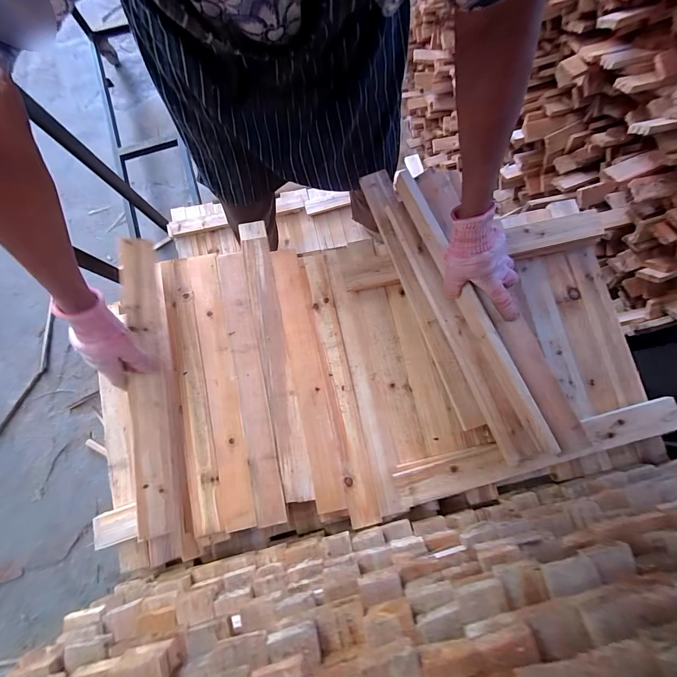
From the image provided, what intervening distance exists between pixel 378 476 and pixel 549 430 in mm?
278

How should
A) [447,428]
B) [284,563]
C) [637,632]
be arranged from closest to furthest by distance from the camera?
[637,632]
[284,563]
[447,428]

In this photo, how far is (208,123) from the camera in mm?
527

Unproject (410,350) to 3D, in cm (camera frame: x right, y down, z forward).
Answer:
(13.5, 2.3, 58.9)

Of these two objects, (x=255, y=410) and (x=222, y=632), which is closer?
(x=222, y=632)

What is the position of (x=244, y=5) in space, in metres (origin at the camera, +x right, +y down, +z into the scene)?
(-0.065, -0.232, 0.218)

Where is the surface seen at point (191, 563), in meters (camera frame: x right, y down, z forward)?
(-0.273, 0.418, 0.583)

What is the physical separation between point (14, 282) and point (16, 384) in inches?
21.88

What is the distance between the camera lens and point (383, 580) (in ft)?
1.291

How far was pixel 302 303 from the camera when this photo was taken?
60.1 cm

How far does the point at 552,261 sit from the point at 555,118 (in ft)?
2.192

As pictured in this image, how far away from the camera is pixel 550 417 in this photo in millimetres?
474

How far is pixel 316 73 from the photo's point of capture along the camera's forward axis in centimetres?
48.4

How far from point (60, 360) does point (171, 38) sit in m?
1.922

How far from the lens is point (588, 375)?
1.879 feet

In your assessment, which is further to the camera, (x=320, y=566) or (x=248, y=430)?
(x=248, y=430)

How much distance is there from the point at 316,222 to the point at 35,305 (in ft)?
5.630

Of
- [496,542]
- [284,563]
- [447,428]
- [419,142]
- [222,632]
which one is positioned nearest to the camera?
[222,632]

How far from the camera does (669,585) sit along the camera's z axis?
29.7 cm

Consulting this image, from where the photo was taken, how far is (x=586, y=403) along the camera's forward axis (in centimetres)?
55.6

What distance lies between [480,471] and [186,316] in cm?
58.6

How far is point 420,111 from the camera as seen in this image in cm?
150.7

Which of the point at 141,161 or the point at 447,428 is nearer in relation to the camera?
the point at 447,428
